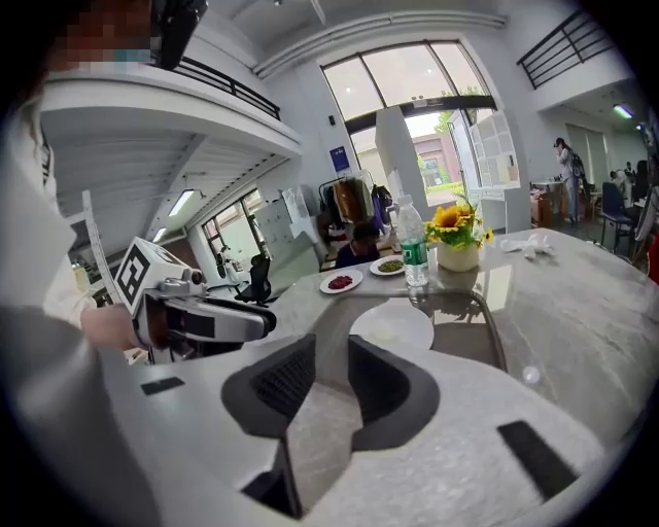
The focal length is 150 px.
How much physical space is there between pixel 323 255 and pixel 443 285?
282.4 centimetres

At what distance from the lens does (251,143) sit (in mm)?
1904

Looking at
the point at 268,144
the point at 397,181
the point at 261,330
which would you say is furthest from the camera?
the point at 268,144

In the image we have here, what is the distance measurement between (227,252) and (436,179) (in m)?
5.907

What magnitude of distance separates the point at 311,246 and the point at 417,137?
136.68 inches

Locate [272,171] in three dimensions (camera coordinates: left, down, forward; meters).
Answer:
(1.451, -2.001, 3.267)

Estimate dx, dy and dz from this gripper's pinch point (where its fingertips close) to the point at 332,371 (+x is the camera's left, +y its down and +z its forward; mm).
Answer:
(-4, 149, 129)

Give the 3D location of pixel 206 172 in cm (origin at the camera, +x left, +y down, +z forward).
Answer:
(257.6, -169.2, 239.1)

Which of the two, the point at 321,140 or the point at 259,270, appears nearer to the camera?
the point at 259,270

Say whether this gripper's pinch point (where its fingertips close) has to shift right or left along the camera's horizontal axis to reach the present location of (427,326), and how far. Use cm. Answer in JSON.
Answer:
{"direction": "right", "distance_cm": 18.6}

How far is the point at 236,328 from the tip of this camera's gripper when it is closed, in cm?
8.6

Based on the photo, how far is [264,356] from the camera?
0.205 feet

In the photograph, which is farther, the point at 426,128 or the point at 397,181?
the point at 426,128

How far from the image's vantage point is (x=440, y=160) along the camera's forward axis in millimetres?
2845

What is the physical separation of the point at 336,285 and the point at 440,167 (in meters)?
4.057

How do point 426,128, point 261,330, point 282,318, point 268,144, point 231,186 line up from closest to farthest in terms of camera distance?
point 261,330
point 282,318
point 268,144
point 426,128
point 231,186

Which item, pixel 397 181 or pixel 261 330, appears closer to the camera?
pixel 261 330

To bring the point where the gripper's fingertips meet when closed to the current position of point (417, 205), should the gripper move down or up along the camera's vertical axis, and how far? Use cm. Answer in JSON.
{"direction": "up", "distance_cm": 61.3}

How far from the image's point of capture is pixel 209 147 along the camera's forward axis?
177.9 cm

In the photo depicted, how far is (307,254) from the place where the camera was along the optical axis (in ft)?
9.724

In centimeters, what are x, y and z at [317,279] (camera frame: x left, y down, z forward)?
(6.8, 10.0, 64.6)

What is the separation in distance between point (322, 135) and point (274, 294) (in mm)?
3475

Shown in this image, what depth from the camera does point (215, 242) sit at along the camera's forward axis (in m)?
4.421

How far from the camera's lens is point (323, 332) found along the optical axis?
33.6cm

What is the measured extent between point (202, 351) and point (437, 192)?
13.957 feet

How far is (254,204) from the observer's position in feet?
12.446

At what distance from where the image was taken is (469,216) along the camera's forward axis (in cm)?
31.2
